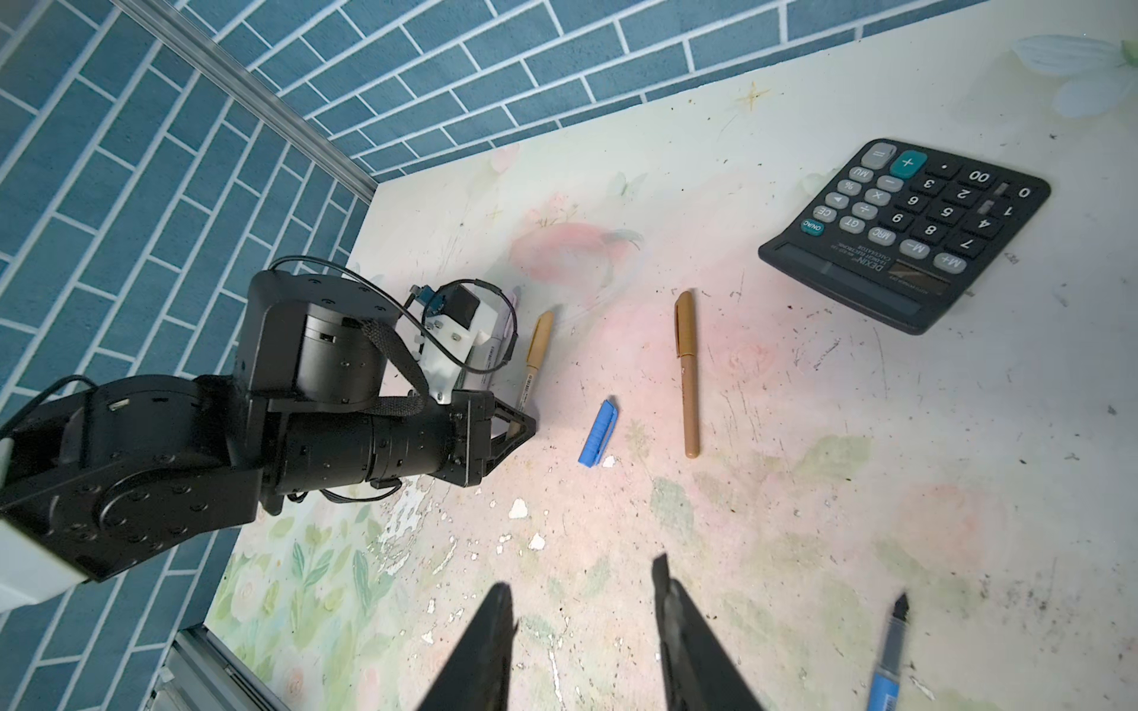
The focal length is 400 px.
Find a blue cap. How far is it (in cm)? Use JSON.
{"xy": [606, 418], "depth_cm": 36.0}
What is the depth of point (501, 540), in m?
0.379
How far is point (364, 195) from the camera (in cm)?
76.7
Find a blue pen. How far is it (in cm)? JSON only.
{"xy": [886, 677], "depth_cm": 22.7}
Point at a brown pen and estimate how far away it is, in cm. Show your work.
Position in the image: (685, 304)
Edges: (683, 293), (693, 458)
Size in the image = sqrt((693 - 683)^2 + (458 - 293)^2) = 165 px
Actual size ≈ 13.7 cm
Distance from the camera = focal length * actual size / size in the image = 400 * 13.7 / 165 = 33.2 cm
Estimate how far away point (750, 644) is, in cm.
26.6
